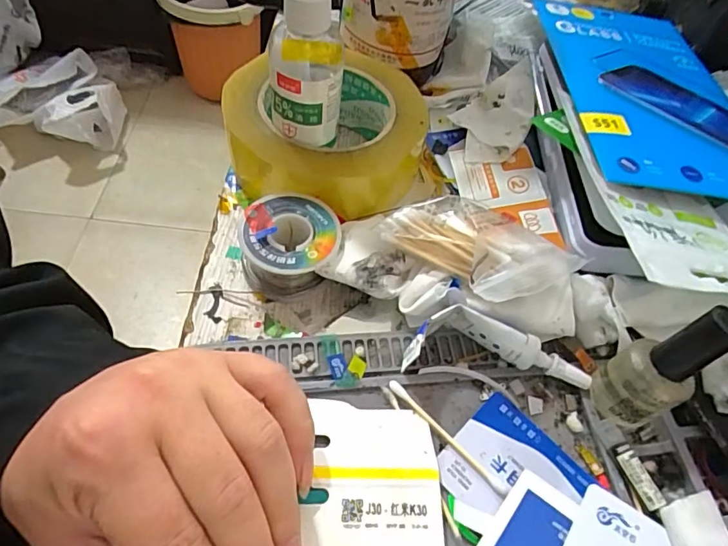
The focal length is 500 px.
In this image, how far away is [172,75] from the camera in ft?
4.965

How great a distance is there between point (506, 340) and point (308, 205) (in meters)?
0.128

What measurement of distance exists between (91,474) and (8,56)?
161.7 cm

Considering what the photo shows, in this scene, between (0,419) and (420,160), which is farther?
(420,160)

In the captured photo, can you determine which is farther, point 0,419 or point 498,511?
point 498,511

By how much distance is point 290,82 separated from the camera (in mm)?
260

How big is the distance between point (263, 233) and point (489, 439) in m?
0.153

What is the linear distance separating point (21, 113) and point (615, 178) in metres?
1.480

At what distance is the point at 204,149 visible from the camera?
1.342m

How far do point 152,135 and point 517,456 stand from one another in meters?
1.382

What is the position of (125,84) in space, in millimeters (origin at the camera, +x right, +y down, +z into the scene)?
(-679, -536, 1436)

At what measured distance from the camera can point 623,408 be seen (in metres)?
0.241

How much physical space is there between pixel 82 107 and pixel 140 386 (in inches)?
51.17

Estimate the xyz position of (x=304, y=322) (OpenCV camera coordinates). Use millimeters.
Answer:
(-32, 27, 275)

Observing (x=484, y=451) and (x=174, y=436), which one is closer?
(x=174, y=436)

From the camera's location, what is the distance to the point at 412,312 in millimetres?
267

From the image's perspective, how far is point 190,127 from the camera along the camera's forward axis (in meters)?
1.403

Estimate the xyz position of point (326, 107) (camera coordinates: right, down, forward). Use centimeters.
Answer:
(-2.0, -9.0, 27.6)

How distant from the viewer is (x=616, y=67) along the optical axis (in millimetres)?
337

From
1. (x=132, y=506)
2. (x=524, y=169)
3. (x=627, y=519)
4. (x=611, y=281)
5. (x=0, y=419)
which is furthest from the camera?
(x=524, y=169)

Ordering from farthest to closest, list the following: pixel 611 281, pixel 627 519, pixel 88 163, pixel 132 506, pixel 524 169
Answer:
pixel 88 163
pixel 524 169
pixel 611 281
pixel 627 519
pixel 132 506

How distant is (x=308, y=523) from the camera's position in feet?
0.690

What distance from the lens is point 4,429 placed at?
0.596 ft
